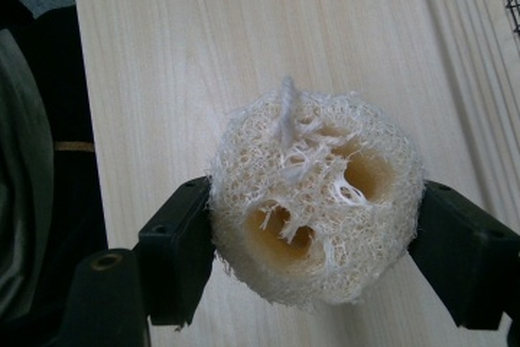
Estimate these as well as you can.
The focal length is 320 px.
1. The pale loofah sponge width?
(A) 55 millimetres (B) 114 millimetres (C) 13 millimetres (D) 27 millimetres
(A)
